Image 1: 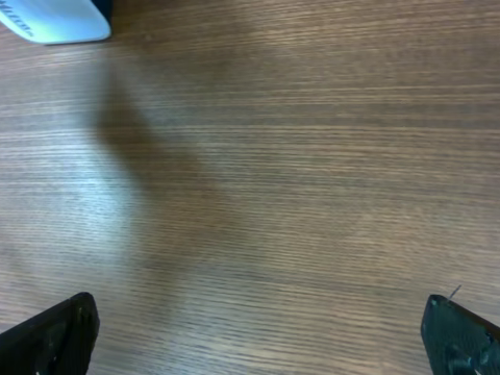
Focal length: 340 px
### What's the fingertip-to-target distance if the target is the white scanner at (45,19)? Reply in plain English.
Distance from the fingertips to the white scanner at (45,19): 26.6 cm.

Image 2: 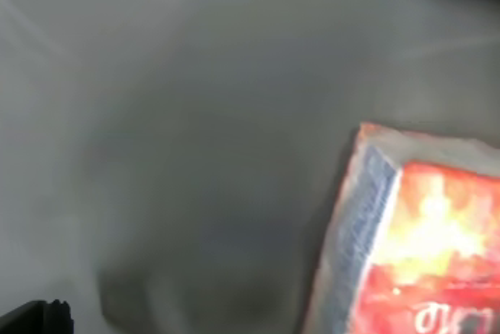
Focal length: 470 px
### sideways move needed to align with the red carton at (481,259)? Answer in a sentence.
The lateral shift required before the jaws line up with the red carton at (481,259) is 3.6 cm right.

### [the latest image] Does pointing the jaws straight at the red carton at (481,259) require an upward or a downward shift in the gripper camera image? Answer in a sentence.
For pointing at the red carton at (481,259), the required shift in the wrist image is up.

